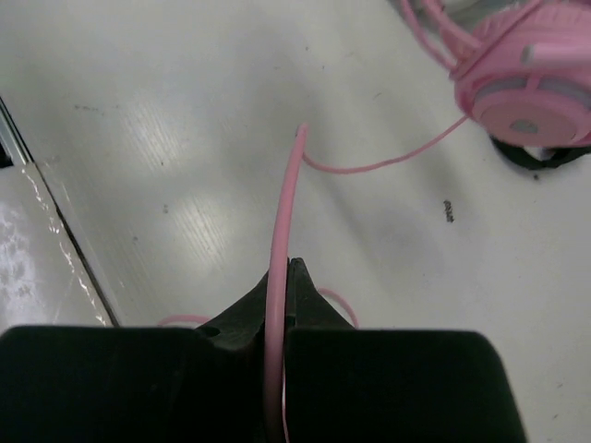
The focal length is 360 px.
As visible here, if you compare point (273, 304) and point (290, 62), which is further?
point (290, 62)

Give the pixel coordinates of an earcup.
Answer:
(528,92)

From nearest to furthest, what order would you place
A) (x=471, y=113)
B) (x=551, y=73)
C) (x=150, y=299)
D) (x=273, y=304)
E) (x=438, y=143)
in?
(x=273, y=304) → (x=551, y=73) → (x=471, y=113) → (x=150, y=299) → (x=438, y=143)

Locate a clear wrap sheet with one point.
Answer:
(32, 268)

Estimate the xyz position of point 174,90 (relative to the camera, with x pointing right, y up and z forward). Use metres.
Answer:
(-0.139, 0.138, 0.388)

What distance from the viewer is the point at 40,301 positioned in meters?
0.311

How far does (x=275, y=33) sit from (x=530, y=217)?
0.418 m

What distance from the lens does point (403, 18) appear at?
50.4cm

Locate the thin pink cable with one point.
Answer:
[284,208]

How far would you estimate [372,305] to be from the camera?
40.4cm

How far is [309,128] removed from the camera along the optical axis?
42.6 centimetres

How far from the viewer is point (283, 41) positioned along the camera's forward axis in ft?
1.443

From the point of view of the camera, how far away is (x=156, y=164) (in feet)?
1.205

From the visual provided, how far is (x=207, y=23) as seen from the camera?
0.415 meters

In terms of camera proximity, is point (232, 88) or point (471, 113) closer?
point (471, 113)

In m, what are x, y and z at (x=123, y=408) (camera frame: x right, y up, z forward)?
(-0.015, -0.016, 0.029)

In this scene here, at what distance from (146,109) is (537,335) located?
54.1 cm

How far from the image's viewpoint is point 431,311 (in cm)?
42.4

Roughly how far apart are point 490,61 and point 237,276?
0.281 m

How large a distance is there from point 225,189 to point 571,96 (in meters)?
0.297
